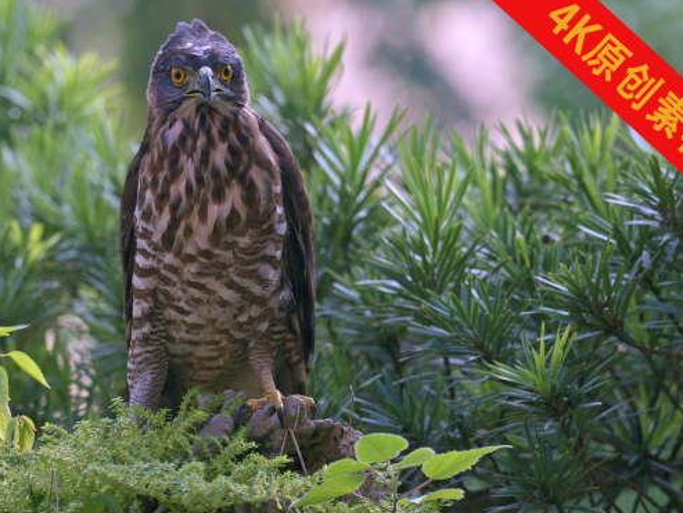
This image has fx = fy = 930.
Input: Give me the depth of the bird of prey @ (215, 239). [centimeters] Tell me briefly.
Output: 77.4 centimetres.
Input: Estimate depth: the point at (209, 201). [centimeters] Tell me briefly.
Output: 77.1 centimetres.
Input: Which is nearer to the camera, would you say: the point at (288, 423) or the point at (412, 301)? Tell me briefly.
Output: The point at (288, 423), it seems.
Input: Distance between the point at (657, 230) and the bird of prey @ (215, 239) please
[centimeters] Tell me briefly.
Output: My estimate is 35.8 centimetres.
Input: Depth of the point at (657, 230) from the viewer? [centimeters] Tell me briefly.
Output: Depth: 75.3 centimetres.
